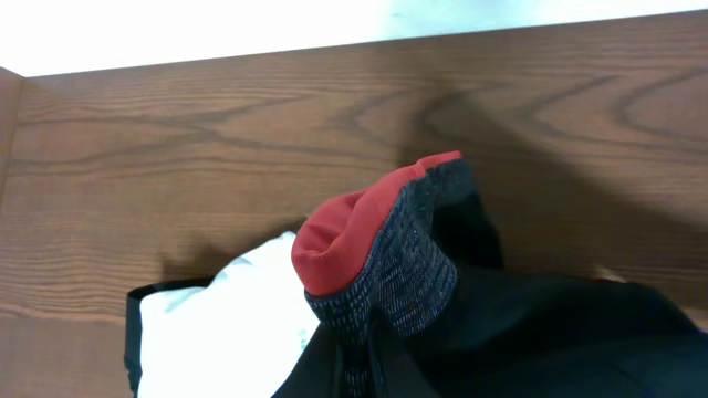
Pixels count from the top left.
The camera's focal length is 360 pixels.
Prompt: Range to the spot at pixel (x=319, y=150)?
Response: Approximately 17.0 inches.

Prompt: Estimate how far from the lens the spot at pixel (x=22, y=29) is.
Response: About 17.3 inches from the camera.

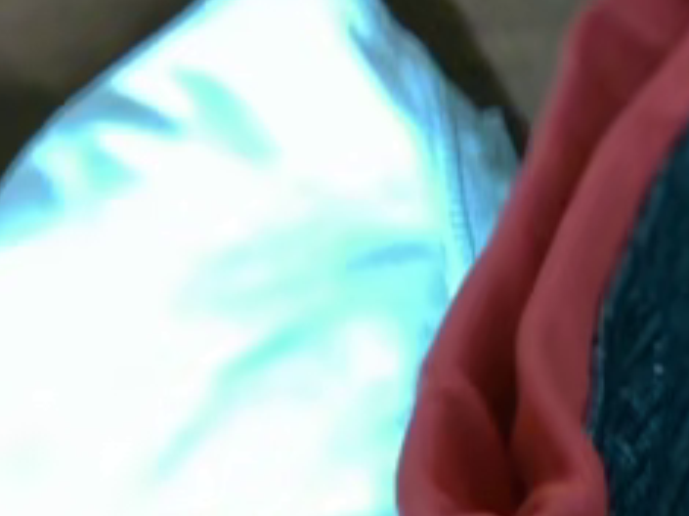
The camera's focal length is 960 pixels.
Prompt: Range to the spot at pixel (x=42, y=118)?
Response: Approximately 11.5 inches.

Prompt: Estimate how far from the lens the spot at pixel (x=321, y=321) is.
Response: About 8.6 inches from the camera.

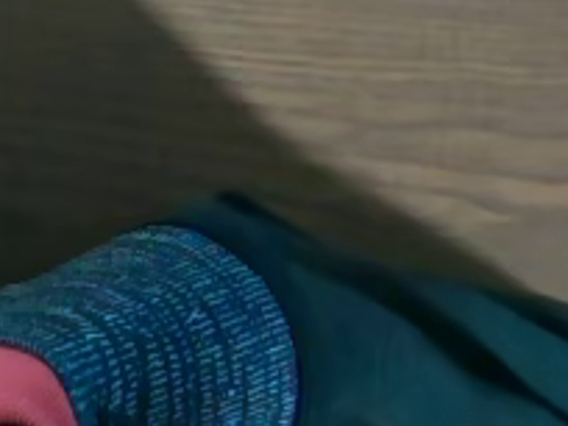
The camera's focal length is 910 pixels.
Prompt: Range to the spot at pixel (x=343, y=168)?
Response: Approximately 19.6 inches.

Prompt: Estimate how far from the lens the spot at pixel (x=399, y=296) is.
Response: About 19.3 inches from the camera.

